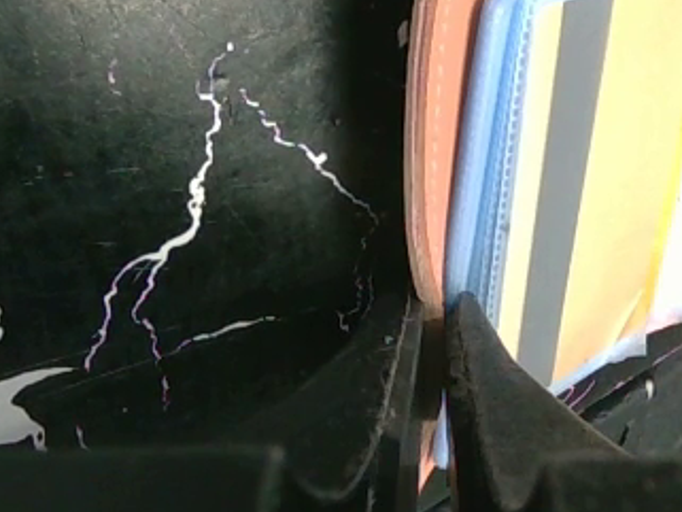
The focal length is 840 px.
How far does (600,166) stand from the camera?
0.145 metres

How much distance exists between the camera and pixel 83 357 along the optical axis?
120 millimetres

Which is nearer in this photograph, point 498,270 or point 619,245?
point 498,270

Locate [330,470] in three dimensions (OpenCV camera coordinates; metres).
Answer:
(-0.001, 0.019, 0.075)

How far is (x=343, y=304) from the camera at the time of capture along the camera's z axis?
0.144 m

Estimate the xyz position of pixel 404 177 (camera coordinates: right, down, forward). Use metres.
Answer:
(0.010, -0.012, 0.125)

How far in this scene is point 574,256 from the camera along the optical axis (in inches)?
6.01

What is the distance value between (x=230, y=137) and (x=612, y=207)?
78 millimetres

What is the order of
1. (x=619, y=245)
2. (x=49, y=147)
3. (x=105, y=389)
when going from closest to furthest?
(x=49, y=147) → (x=105, y=389) → (x=619, y=245)

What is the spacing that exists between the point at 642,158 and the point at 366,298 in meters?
0.060

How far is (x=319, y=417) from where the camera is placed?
0.295 ft

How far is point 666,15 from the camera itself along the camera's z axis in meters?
0.136

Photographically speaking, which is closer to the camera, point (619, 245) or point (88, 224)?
point (88, 224)

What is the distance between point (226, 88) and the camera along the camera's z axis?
0.111m

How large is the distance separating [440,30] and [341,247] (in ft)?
0.135

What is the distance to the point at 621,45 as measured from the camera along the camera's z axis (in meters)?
0.131

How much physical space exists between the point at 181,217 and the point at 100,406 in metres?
0.031

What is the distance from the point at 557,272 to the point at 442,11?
6.1 cm

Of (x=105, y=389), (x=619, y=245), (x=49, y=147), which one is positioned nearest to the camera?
(x=49, y=147)

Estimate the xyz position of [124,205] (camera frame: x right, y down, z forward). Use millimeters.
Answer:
(-28, -7, 112)

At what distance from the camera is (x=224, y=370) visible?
13.6 centimetres

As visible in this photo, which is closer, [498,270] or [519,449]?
[519,449]
